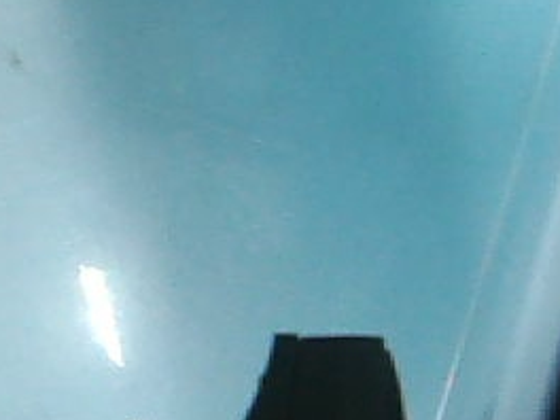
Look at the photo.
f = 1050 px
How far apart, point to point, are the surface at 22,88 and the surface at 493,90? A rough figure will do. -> About 81 millimetres
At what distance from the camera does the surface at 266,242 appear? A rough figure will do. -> About 178 millimetres
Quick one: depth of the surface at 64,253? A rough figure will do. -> About 184 millimetres
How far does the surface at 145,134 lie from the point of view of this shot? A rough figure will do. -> About 183 millimetres
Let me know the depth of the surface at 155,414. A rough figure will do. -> About 177 millimetres
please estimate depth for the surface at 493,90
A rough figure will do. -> About 167 millimetres
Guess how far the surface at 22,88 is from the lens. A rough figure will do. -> About 188 millimetres
